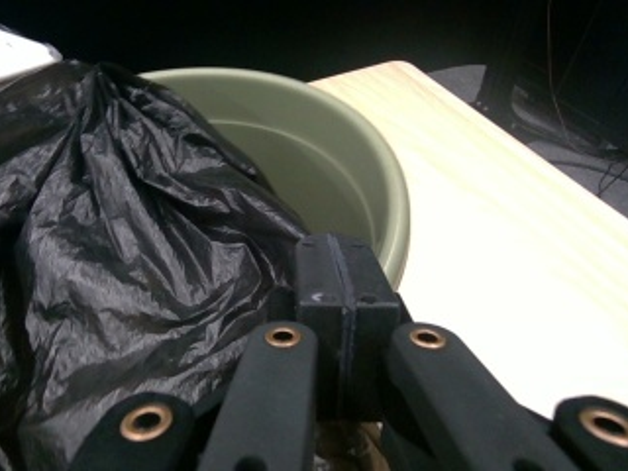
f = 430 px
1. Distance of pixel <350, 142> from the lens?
21.1 cm
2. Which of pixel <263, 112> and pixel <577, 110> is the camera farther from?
pixel <577, 110>
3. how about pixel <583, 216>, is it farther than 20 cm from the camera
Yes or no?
yes
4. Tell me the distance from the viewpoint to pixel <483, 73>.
154.2 cm
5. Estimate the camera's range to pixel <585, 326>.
35.2 cm
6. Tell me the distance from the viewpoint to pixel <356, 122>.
20.4 cm
